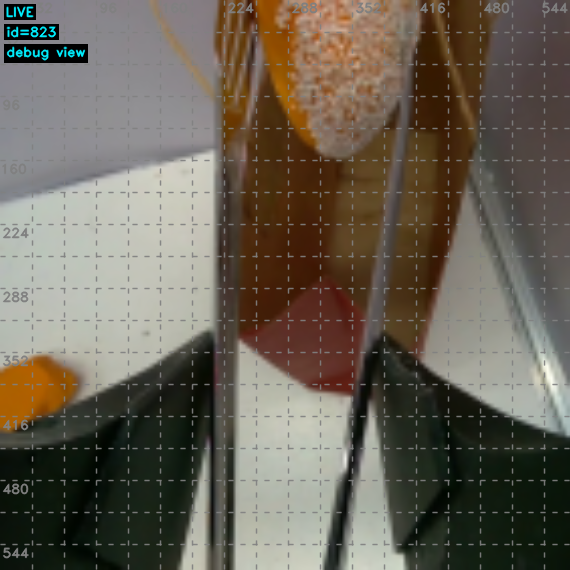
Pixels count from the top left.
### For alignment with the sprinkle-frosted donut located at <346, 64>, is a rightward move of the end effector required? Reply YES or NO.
YES

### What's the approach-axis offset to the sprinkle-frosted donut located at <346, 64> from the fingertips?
2.5 in in the pointing direction.

